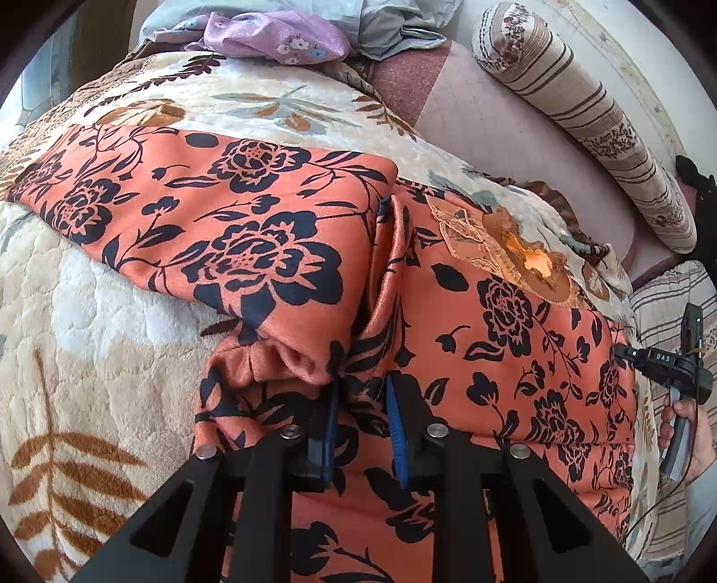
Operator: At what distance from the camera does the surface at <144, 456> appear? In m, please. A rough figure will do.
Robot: About 0.08 meters.
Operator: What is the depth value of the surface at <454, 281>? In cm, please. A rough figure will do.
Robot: About 18 centimeters.
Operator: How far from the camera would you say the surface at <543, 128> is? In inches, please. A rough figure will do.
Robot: About 13 inches.
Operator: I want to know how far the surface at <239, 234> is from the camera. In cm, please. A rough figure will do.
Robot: About 12 centimeters.
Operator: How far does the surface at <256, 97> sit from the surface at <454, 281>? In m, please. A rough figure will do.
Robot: About 0.31 meters.
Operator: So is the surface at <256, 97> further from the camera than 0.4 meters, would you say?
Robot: No.
